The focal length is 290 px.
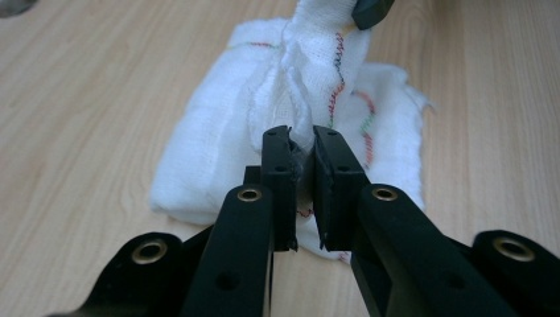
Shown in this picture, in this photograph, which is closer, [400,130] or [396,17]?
[400,130]

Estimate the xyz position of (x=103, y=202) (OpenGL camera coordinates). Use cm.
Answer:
(-11.1, -2.8, -17.9)

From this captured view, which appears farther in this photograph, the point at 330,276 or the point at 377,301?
the point at 330,276

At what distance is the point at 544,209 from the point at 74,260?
26.0 centimetres

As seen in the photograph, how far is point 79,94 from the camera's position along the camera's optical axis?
0.747ft

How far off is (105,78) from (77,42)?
0.06 metres

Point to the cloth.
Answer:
[218,151]

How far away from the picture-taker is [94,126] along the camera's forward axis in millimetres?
210

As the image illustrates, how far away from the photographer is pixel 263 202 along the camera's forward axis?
0.07m

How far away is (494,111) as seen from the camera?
18.2cm

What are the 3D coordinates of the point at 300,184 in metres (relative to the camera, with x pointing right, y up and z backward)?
(0.007, -0.009, -0.100)

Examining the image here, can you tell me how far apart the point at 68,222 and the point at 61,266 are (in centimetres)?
2.6

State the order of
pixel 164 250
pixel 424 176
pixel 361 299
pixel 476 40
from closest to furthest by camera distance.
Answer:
pixel 164 250 < pixel 361 299 < pixel 424 176 < pixel 476 40

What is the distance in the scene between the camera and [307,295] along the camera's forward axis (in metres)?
0.14

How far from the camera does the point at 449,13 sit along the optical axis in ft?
0.75

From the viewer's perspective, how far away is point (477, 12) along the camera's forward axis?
227 millimetres

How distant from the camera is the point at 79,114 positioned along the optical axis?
21.7 centimetres
